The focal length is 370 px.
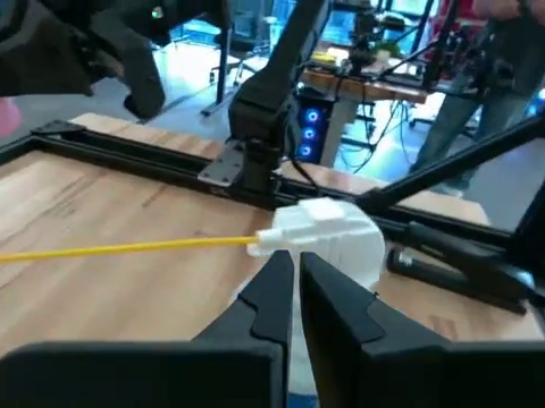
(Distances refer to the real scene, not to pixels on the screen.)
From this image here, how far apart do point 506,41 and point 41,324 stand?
84.41 inches

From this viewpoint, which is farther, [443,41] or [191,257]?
[443,41]

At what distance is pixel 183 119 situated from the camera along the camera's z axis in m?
2.957

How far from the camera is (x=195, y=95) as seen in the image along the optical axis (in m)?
3.473

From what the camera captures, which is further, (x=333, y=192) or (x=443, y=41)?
(x=443, y=41)

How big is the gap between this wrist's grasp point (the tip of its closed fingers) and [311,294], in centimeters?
2.5

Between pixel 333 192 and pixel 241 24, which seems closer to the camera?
pixel 333 192

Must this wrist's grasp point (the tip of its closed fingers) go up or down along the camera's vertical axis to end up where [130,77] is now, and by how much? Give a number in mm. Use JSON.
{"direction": "up", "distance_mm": 92}

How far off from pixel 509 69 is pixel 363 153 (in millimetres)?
1120

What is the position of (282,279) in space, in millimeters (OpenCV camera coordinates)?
(2, 17, 83)

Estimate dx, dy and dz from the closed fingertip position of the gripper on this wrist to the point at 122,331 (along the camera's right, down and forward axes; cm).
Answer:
(-14.2, 9.4, 21.3)

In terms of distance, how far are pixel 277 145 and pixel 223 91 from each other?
3128 millimetres

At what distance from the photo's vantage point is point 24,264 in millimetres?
369

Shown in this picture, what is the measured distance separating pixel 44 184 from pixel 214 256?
0.893 feet

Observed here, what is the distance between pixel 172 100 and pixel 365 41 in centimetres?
194.4

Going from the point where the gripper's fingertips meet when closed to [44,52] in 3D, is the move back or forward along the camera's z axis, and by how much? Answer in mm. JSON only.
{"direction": "forward", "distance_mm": 120}

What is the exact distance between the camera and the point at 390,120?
3.043 m

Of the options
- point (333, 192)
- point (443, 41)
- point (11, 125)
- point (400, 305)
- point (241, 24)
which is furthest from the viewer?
point (241, 24)

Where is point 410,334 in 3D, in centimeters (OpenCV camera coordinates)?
(2.3, 2.2, 6.1)

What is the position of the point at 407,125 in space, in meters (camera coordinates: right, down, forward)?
(1.251, -0.735, 3.453)

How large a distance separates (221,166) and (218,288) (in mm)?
234

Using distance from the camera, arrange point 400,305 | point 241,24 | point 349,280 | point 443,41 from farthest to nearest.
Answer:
point 241,24
point 443,41
point 400,305
point 349,280

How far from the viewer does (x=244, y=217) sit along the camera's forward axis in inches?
19.76

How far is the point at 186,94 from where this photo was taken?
11.349ft

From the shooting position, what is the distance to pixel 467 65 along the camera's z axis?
1.954 metres

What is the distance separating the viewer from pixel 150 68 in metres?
0.212

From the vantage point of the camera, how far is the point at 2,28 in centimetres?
22.9
